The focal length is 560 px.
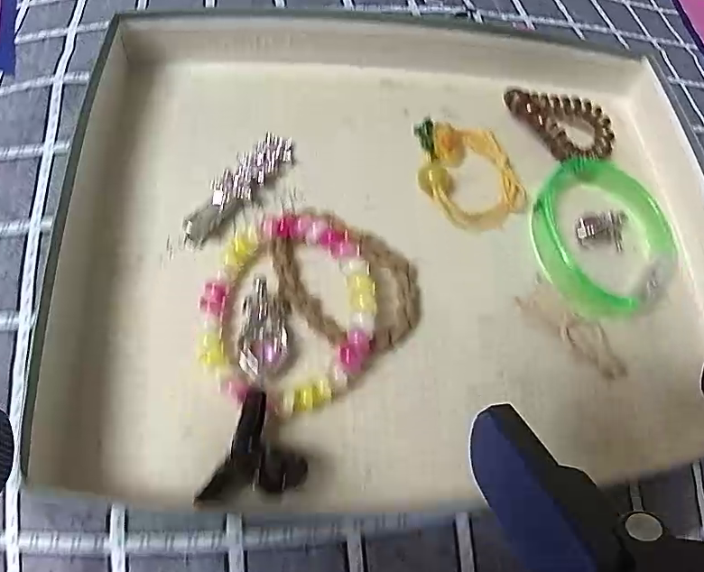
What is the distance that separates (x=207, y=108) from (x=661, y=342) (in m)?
0.236

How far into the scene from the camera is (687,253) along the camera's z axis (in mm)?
253

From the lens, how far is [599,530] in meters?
0.075

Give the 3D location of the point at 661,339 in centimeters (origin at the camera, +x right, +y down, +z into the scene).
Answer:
(14.4, 2.6, 22.9)

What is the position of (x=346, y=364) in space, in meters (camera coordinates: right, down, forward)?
(-0.002, 0.027, 0.190)

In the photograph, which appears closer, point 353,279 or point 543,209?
point 353,279

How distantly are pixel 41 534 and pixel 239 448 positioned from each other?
77mm

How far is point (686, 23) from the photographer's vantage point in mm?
370

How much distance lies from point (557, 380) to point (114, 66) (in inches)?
9.21

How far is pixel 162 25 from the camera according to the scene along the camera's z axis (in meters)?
0.230

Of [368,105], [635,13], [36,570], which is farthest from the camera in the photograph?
[635,13]

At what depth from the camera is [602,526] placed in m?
0.076

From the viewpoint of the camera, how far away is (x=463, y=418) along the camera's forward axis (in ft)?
0.653

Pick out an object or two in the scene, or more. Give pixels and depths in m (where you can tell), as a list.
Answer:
- star hair clip [245, 188]: 0.223 m
- braided brown bracelet [403, 291]
- shallow cream tray [74, 264]: 0.182 m
- black hair clip [254, 458]: 0.176 m
- brown coil tie [561, 120]
- yellow cord bracelet [471, 183]

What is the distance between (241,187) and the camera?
223 millimetres

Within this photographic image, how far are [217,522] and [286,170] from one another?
144 millimetres

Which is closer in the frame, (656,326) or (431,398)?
(431,398)

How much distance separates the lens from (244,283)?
0.204m
